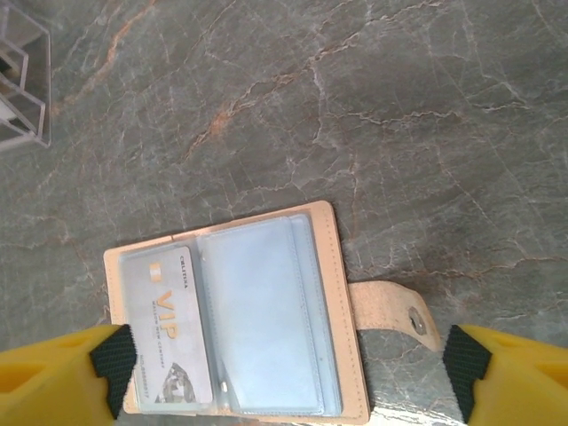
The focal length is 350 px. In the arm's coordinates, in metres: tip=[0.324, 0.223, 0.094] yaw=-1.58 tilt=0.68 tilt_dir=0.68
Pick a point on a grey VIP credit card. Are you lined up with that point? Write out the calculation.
Grey VIP credit card: pixel (169, 319)
Going straight down, the gripper lands at: (363, 294)
Gap right in the image ~ -0.111 m
Gap up in the image ~ -0.022 m
Image right, in the arm's axes = (cos(yaw), sin(yaw)) = (cos(-1.58), sin(-1.58)) = (-0.009, -1.000)
Image up, in the arm's axes = (-sin(yaw), cos(yaw)) = (1.000, -0.009)
Move = gap right * image right + gap up * image up = -0.111 * (-0.009, -1.000) + (-0.022) * (1.000, -0.009) = (-0.021, 0.111) m
Target = tip + move = (0.324, 0.223) + (-0.021, 0.111) = (0.303, 0.334) m
Length of the move = sqrt((-0.021)**2 + 0.111**2) = 0.113 m
Lined up (within 0.02 m)? 0.113 >= 0.02, so no
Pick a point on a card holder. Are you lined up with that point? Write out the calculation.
Card holder: pixel (257, 311)
Going straight down, the gripper lands at: (363, 294)
Gap right in the image ~ -0.054 m
Gap up in the image ~ -0.011 m
Image right, in the arm's axes = (cos(yaw), sin(yaw)) = (cos(-1.58), sin(-1.58)) = (-0.009, -1.000)
Image up, in the arm's axes = (-sin(yaw), cos(yaw)) = (1.000, -0.009)
Move = gap right * image right + gap up * image up = -0.054 * (-0.009, -1.000) + (-0.011) * (1.000, -0.009) = (-0.011, 0.054) m
Target = tip + move = (0.324, 0.223) + (-0.011, 0.054) = (0.313, 0.277) m
Length of the move = sqrt((-0.011)**2 + 0.054**2) = 0.055 m
Lined up (within 0.02 m)? 0.055 >= 0.02, so no
